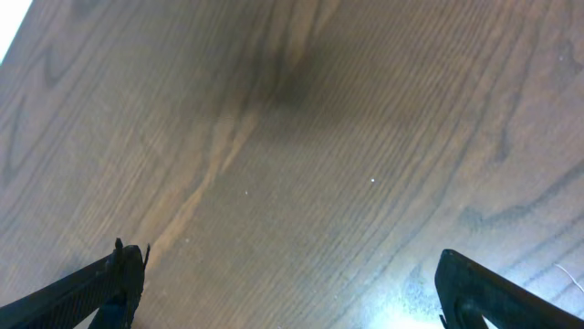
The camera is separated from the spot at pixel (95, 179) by 33.1 cm.
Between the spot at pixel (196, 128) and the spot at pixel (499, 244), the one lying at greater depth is the spot at pixel (196, 128).
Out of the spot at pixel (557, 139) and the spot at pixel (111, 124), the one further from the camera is the spot at pixel (111, 124).
